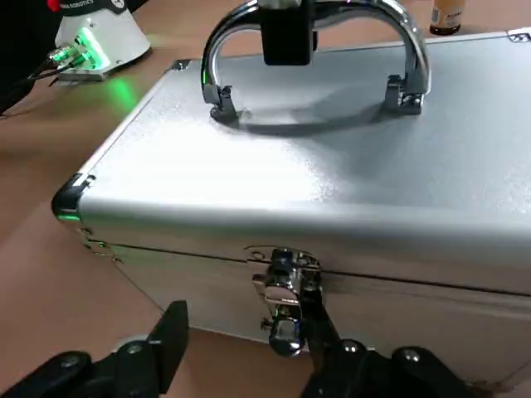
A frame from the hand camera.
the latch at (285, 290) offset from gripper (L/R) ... 1.7 cm right
